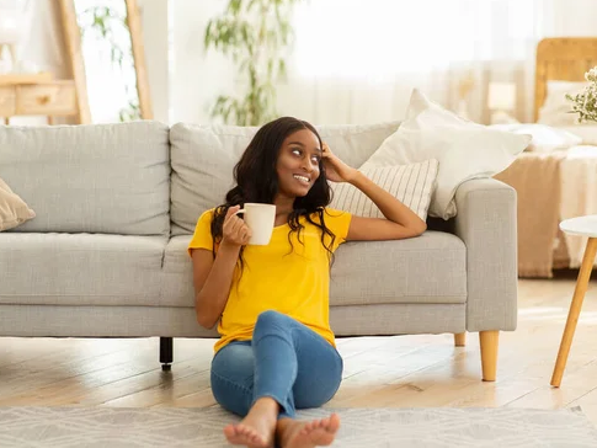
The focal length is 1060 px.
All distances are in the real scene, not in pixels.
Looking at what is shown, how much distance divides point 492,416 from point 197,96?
4.86 metres

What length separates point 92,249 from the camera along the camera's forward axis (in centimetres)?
297

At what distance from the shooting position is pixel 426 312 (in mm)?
2964

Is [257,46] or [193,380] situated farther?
[257,46]

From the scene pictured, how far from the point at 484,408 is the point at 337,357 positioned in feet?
1.42

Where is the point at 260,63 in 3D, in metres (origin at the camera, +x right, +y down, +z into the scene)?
(-0.27, -1.12, 7.40)

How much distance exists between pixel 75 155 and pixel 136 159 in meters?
0.20

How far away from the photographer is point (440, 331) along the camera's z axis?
297 cm

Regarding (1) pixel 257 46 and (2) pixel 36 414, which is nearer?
(2) pixel 36 414

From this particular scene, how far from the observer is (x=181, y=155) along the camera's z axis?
11.3 ft

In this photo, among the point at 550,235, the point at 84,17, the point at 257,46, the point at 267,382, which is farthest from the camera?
the point at 257,46

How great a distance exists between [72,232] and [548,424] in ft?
5.24

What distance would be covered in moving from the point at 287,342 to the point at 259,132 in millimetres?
655

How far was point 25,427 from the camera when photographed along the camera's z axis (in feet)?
8.31

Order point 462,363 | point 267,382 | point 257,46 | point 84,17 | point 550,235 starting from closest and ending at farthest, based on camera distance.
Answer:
point 267,382 → point 462,363 → point 550,235 → point 84,17 → point 257,46

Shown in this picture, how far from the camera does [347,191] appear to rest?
3.14 meters

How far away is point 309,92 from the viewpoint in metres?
7.47

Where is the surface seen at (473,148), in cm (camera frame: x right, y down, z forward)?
(53, -23, 323)

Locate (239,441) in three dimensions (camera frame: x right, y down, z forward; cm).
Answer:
(-12, 42, 207)

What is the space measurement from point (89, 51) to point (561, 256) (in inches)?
112

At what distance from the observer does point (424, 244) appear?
295 cm

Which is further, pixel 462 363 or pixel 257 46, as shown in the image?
pixel 257 46

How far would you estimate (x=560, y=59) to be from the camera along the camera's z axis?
271 inches
